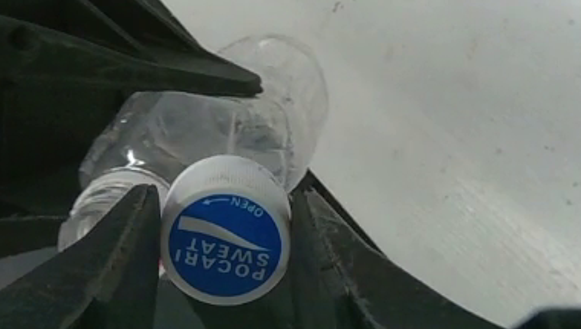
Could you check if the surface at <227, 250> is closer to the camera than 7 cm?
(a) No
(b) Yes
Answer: a
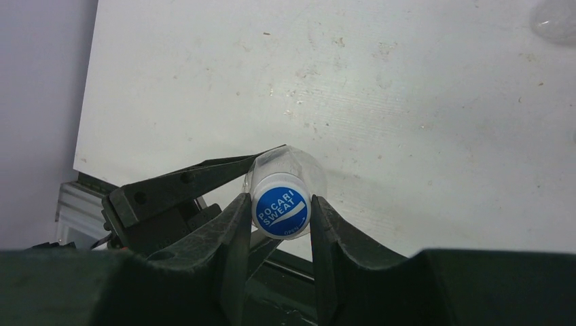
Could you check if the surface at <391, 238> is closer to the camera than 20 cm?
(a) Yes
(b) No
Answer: b
